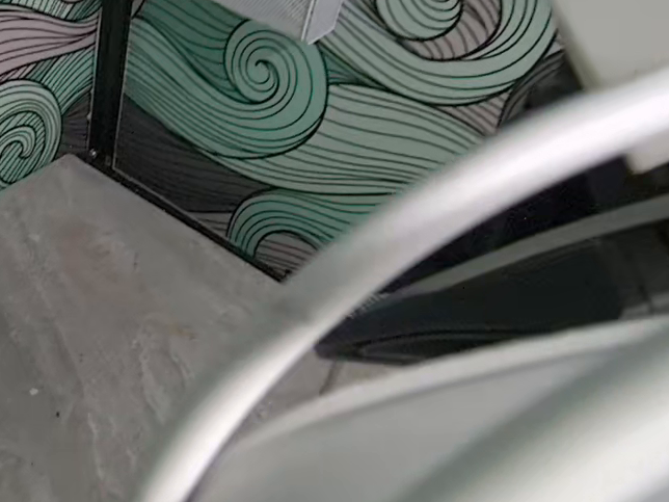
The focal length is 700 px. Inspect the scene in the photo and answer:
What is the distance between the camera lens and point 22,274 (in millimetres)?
733

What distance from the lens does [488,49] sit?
739mm

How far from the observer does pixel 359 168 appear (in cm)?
85.1

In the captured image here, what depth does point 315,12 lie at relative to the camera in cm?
69.7

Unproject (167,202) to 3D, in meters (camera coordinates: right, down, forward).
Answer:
(-0.242, -0.065, 0.990)

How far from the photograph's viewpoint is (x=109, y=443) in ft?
2.030

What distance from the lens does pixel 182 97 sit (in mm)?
906

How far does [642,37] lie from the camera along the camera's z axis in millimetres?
144

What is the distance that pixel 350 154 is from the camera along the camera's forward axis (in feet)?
2.778

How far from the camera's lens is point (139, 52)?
0.906m
